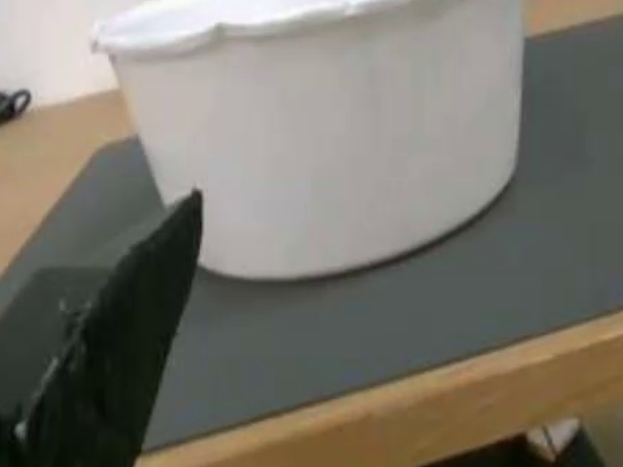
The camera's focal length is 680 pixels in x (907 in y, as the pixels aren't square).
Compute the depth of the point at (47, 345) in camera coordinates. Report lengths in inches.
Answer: That's 3.7 inches.
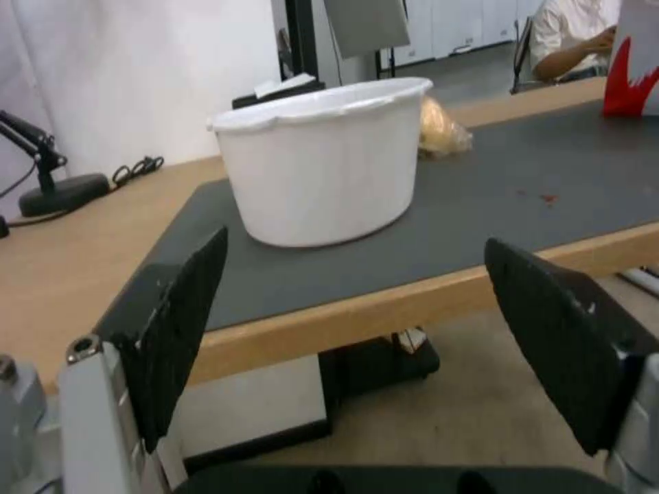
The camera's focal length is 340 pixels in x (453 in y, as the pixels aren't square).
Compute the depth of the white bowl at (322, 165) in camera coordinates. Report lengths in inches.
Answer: That's 10.8 inches.
